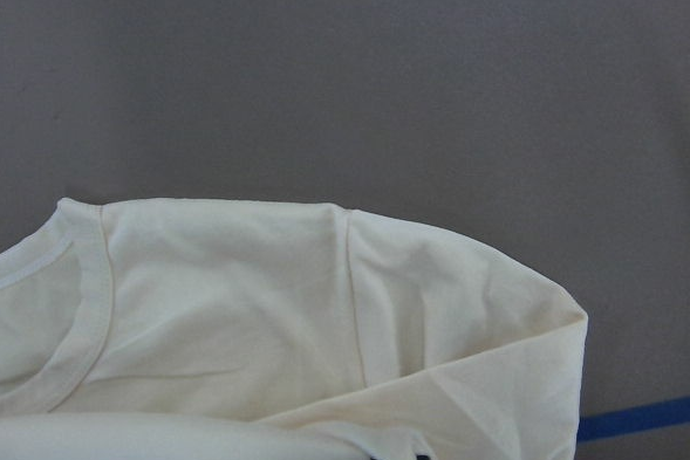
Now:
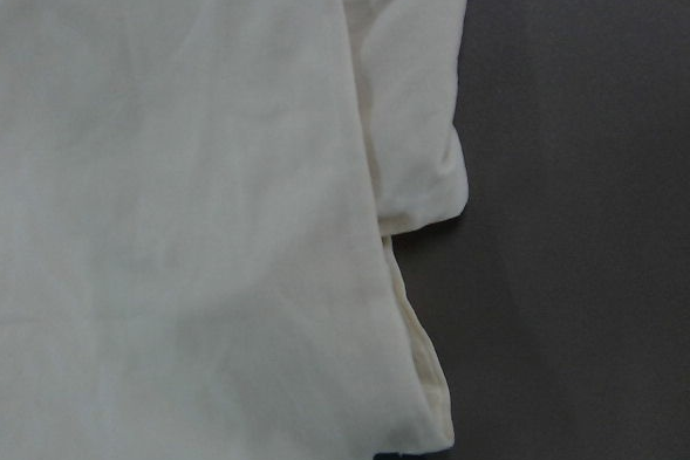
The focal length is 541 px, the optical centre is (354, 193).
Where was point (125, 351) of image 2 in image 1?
out of view
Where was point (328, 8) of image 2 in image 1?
out of view
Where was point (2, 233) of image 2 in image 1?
out of view
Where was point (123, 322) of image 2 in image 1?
out of view
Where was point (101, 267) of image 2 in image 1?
out of view
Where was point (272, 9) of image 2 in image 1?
out of view
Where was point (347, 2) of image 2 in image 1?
out of view
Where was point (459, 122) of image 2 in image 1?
out of view
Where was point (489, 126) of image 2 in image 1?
out of view
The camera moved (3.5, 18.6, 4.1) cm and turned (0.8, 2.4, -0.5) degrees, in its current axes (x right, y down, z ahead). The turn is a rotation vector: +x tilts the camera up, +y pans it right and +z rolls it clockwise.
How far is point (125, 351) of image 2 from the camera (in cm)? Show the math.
Match in image 1: out of view, so can't triangulate
Estimated depth ≈ 18.5 cm
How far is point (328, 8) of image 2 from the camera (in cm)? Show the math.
Match in image 1: out of view, so can't triangulate
Estimated depth ≈ 17.4 cm
